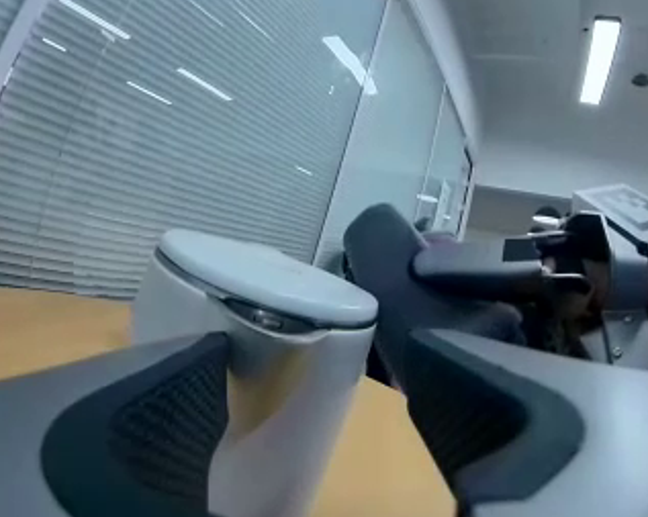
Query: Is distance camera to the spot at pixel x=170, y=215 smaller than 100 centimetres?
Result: yes
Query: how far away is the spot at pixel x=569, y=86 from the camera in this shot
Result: About 283 centimetres.
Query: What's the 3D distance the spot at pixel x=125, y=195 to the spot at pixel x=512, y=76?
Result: 439 centimetres
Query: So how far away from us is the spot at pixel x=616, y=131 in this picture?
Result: I'd estimate 302 centimetres.
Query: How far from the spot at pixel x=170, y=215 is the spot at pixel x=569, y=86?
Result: 451 centimetres or so.
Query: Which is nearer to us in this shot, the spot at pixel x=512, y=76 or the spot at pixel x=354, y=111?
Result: The spot at pixel x=354, y=111 is closer to the camera.
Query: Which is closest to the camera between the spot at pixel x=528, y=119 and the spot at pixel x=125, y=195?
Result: Going with the spot at pixel x=125, y=195.
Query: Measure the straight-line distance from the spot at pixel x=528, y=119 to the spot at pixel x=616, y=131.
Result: About 130 centimetres apart.
